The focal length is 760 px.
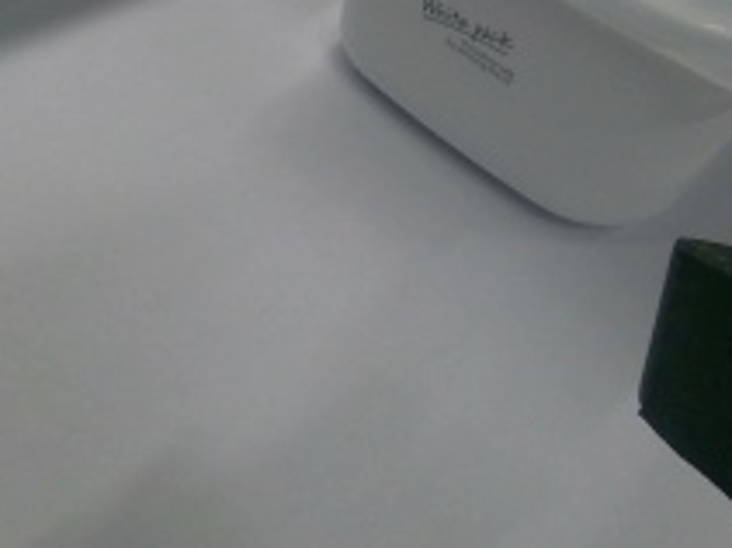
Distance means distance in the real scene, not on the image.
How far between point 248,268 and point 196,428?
42mm

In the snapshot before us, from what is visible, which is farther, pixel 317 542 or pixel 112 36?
pixel 112 36

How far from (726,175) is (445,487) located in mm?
142

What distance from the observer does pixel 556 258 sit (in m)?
0.199

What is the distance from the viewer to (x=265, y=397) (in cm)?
15.4

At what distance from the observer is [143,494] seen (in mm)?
135

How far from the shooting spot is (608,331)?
0.188 m

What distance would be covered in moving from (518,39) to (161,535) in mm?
130

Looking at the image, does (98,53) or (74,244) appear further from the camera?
(98,53)

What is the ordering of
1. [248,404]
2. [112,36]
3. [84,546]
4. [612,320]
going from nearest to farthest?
1. [84,546]
2. [248,404]
3. [612,320]
4. [112,36]

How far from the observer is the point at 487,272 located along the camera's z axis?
190 millimetres

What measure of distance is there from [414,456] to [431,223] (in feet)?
0.212

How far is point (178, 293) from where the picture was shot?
164 mm

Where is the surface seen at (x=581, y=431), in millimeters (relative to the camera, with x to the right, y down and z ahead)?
(44, 33, 168)

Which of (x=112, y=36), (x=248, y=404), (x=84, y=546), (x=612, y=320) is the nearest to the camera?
(x=84, y=546)

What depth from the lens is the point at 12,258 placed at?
0.517 ft

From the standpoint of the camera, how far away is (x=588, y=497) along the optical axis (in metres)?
0.159

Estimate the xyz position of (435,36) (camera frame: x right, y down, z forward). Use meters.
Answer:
(0.016, -0.058, 0.191)

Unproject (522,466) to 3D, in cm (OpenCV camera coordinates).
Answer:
(3.1, 3.9, 15.9)

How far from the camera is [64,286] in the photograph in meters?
0.157

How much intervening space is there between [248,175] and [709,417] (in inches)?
4.98

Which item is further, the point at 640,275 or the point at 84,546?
the point at 640,275

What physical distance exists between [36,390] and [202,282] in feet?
0.144
